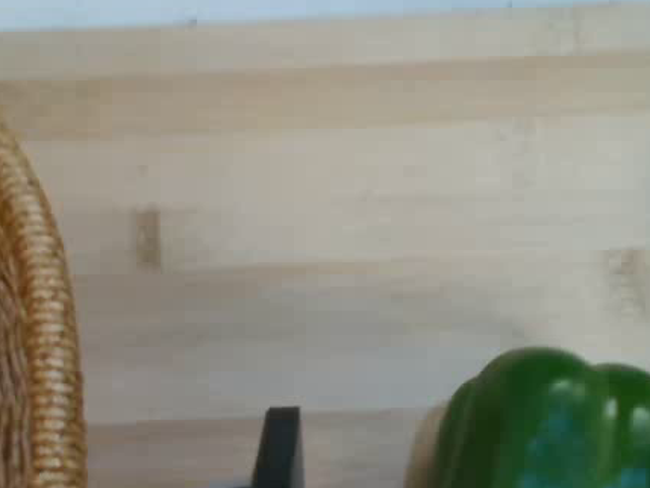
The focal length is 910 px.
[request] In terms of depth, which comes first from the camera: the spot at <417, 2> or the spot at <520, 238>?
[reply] the spot at <520, 238>
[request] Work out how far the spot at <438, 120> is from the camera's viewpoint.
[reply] 12.4 inches
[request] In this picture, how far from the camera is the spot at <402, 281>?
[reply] 11.4 inches
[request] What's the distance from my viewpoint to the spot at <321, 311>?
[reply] 11.3 inches
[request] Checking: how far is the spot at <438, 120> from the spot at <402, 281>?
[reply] 2.4 inches
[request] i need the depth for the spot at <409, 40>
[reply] 12.9 inches
